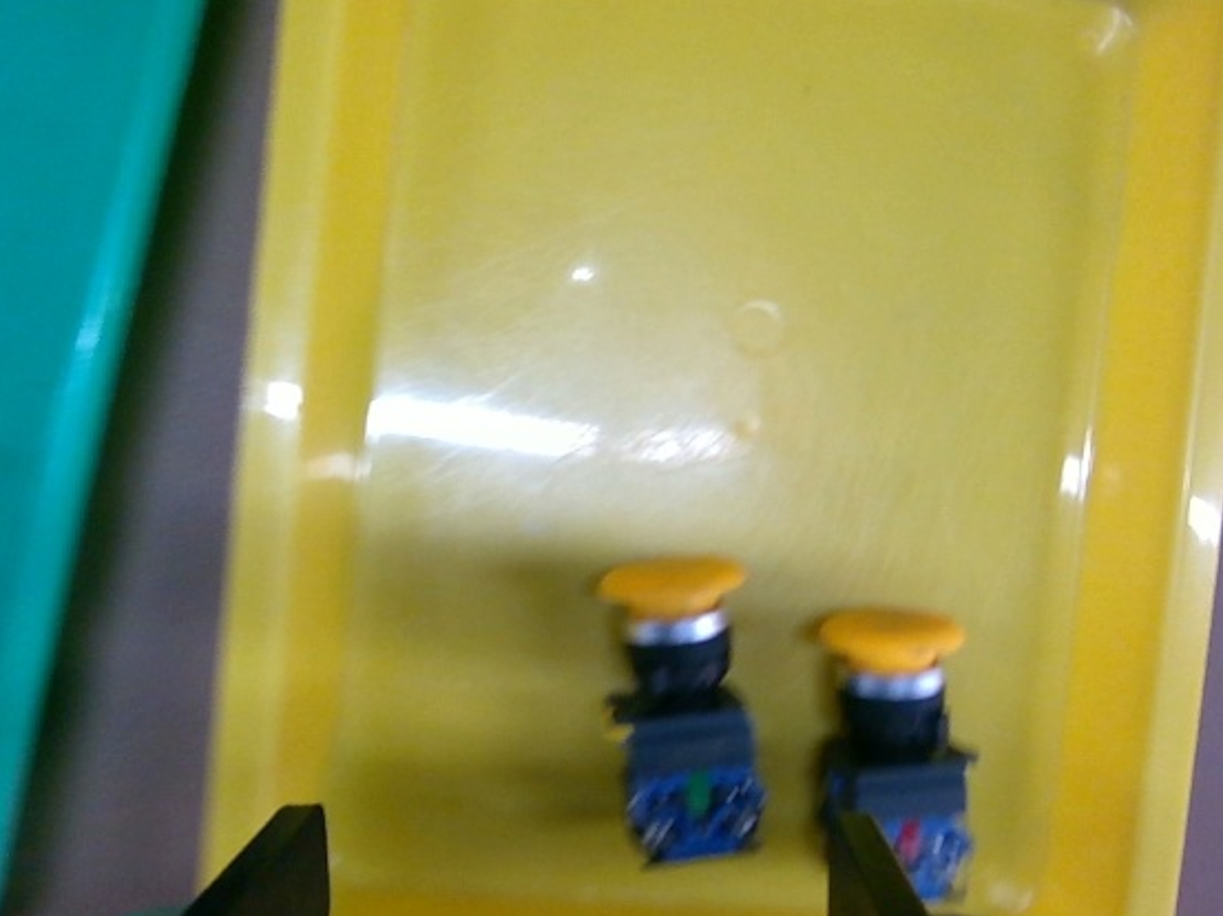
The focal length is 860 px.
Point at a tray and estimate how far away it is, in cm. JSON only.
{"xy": [845, 290], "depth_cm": 25.3}
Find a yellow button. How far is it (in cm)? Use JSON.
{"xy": [881, 640], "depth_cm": 23.2}
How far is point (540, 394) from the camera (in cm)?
24.5
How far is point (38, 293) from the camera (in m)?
0.229
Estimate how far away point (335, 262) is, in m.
0.220
